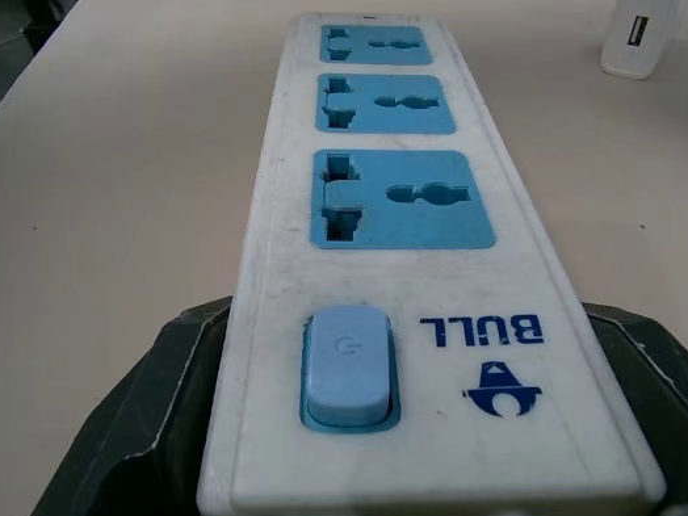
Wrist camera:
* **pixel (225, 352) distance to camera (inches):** 2.7
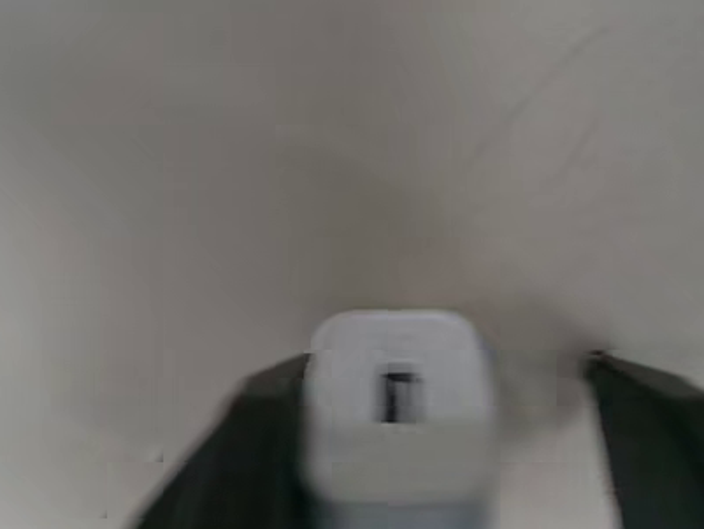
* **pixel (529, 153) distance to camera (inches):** 3.5
